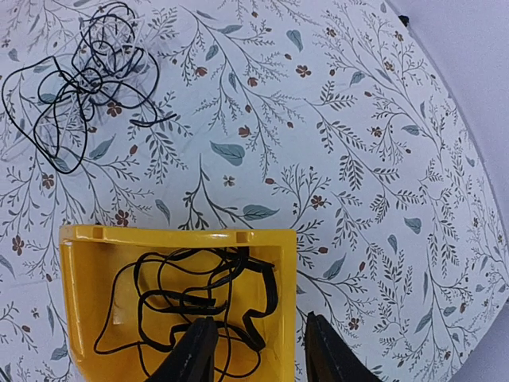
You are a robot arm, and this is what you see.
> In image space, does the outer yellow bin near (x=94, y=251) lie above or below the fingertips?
The outer yellow bin near (x=94, y=251) appears above the fingertips in the shot.
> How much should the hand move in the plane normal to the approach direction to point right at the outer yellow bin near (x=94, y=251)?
Go 13.7 centimetres left and 4.4 centimetres down.
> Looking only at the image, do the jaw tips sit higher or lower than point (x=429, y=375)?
The jaw tips are higher in the image.
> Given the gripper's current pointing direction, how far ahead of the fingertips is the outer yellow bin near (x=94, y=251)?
9.5 centimetres more.
